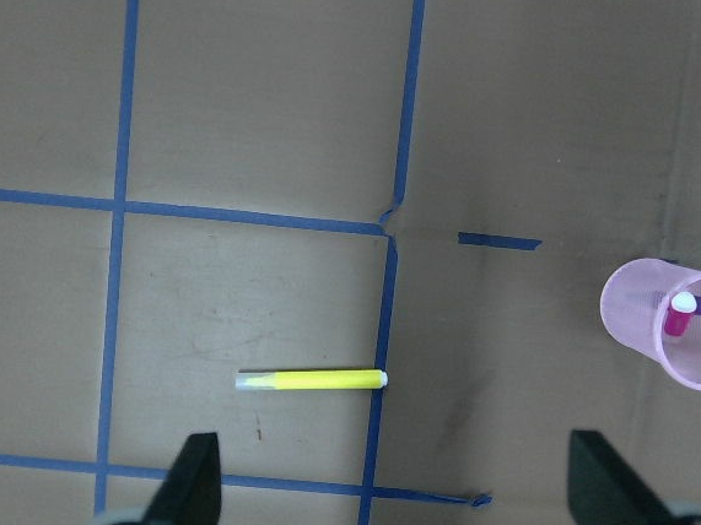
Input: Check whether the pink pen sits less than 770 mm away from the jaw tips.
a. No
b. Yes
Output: b.
